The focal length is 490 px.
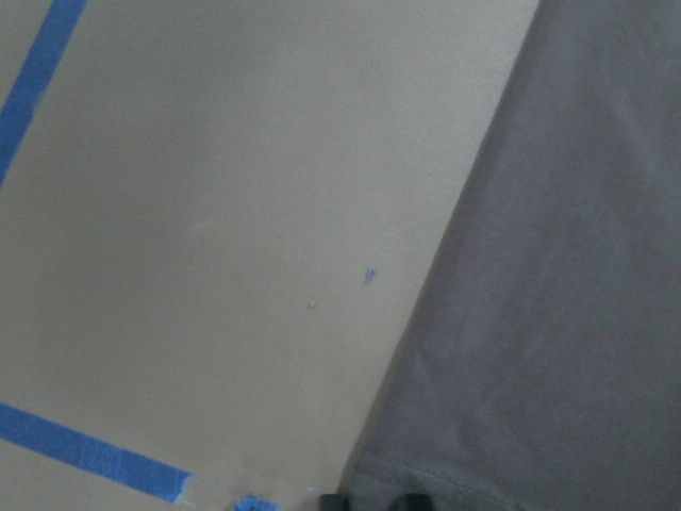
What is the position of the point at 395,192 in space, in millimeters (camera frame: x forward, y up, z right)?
(165, 22, 18)

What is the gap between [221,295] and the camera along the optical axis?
6.28 inches

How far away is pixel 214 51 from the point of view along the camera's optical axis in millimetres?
165

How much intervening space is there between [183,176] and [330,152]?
1.91 inches

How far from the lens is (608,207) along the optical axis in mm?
168

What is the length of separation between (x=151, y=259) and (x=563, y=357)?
13.8 cm

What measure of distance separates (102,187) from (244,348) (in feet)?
0.23

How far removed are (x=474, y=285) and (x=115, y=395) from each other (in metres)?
0.12

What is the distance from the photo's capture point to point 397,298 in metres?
0.16

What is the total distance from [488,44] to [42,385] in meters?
0.18

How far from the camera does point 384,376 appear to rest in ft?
0.53

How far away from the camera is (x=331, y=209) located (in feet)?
0.54

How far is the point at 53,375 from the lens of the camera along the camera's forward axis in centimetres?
15.5

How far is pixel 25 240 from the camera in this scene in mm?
157

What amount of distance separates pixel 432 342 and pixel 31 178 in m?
0.14

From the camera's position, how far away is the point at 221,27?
165 millimetres

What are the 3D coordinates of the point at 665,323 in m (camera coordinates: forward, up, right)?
(0.166, -0.022, 0.109)

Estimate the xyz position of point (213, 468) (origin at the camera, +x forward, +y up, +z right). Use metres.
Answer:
(0.156, -0.066, -0.040)
